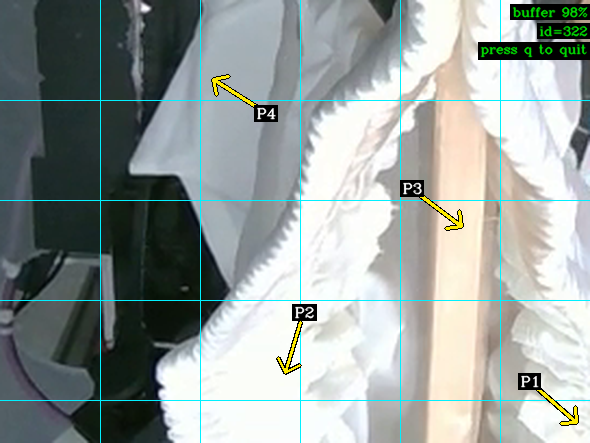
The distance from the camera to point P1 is 14 cm.
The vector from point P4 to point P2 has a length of 37 cm.
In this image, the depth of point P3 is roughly 13 cm.
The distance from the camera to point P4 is 51 cm.
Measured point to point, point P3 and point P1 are 4 cm apart.
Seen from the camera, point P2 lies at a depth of 16 cm.
